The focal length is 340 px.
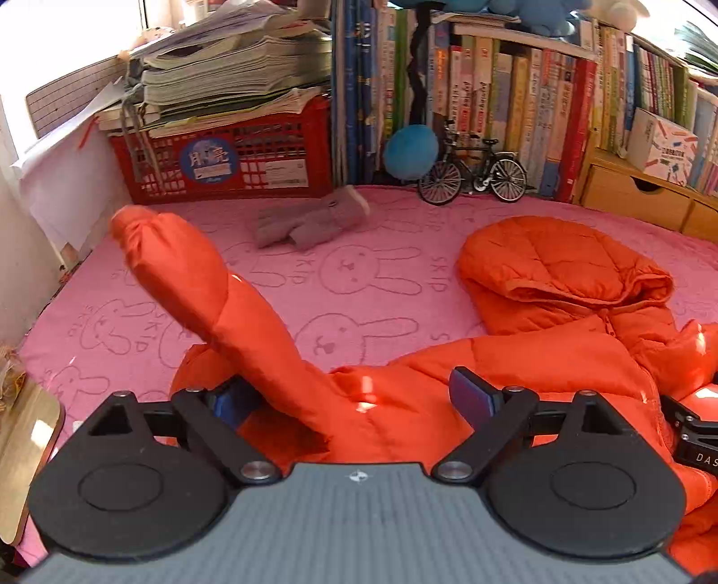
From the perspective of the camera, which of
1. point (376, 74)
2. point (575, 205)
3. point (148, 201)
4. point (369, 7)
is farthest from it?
point (148, 201)

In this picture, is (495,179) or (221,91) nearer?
(221,91)

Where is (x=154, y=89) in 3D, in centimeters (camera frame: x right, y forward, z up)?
(-27.2, 32.5, 26.8)

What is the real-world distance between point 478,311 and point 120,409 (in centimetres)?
27.4

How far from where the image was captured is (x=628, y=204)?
0.381m

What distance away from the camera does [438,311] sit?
0.958 feet

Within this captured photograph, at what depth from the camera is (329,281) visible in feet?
1.064

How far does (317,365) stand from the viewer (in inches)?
10.10

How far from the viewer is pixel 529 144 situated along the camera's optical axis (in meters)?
0.411

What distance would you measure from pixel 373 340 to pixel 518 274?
132 mm

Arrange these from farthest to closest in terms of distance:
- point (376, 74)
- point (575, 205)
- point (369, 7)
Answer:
point (575, 205) > point (376, 74) > point (369, 7)

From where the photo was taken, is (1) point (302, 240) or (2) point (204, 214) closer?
(1) point (302, 240)

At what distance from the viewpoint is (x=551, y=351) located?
0.195 metres

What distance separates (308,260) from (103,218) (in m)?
0.384

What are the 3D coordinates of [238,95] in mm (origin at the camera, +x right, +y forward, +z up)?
(-137, 320, 223)

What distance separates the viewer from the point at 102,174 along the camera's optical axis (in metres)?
0.407

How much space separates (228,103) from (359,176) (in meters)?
0.204

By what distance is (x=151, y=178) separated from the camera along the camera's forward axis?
1.497 feet

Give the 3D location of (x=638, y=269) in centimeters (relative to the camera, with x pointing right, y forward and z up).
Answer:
(29.8, 26.3, 2.3)

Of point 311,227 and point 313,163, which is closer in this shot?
point 311,227

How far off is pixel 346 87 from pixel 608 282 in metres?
0.371

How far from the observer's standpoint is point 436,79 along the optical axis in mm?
365

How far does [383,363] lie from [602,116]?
0.505 m
